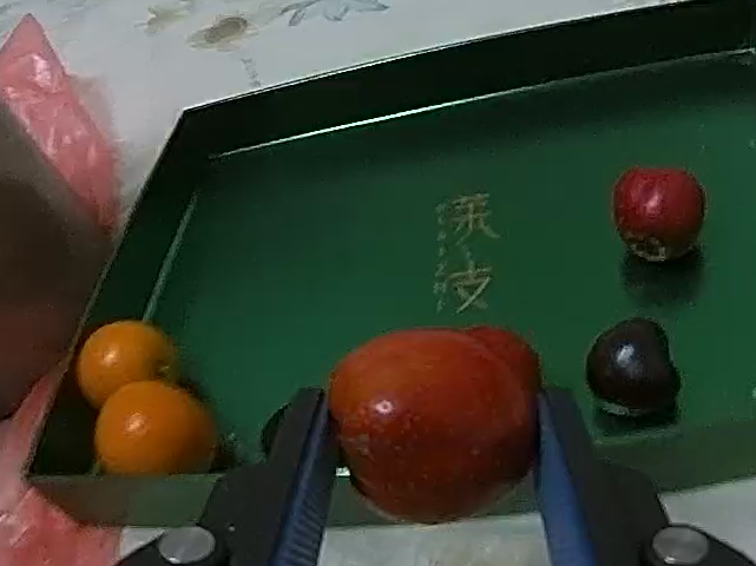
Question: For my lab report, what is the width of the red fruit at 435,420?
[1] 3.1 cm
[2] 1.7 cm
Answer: 1

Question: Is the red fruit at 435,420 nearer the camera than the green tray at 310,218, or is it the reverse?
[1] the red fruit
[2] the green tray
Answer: 1

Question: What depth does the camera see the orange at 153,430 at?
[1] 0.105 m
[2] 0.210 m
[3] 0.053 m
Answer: 2

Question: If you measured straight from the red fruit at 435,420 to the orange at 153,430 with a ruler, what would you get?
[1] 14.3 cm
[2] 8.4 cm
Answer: 1

